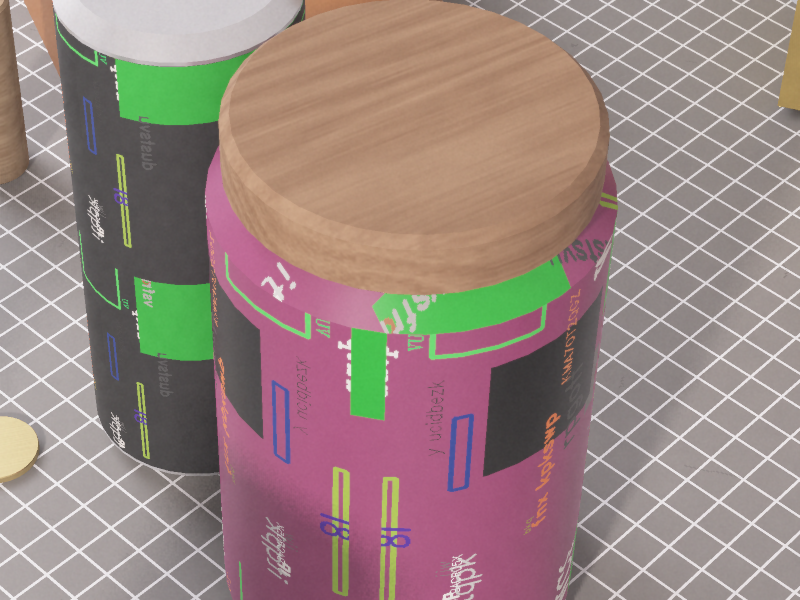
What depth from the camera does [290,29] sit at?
422mm

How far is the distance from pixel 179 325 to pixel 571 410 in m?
0.10

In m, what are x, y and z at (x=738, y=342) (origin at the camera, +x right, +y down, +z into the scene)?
(0.089, 0.011, 0.559)

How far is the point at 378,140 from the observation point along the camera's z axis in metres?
0.40

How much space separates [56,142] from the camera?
610 millimetres

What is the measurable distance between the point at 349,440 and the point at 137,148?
8.1 centimetres

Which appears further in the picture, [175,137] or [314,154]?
[175,137]

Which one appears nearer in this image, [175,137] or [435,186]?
[435,186]

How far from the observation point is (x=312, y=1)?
0.66 metres

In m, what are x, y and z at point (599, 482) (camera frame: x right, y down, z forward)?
(0.049, 0.045, 0.523)

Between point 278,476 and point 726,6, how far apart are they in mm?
295

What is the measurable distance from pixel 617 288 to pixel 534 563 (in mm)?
136

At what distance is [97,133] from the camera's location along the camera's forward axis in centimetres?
44.8

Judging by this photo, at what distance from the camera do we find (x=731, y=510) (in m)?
0.52

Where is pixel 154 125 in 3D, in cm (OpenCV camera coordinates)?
(-5.1, -3.6, 43.9)

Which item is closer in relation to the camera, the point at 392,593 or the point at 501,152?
the point at 501,152

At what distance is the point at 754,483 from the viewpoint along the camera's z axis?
524 millimetres

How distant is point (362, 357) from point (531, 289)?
0.111ft

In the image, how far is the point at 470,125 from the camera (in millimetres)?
402

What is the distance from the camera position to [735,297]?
1.873 ft

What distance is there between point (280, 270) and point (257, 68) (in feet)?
0.14
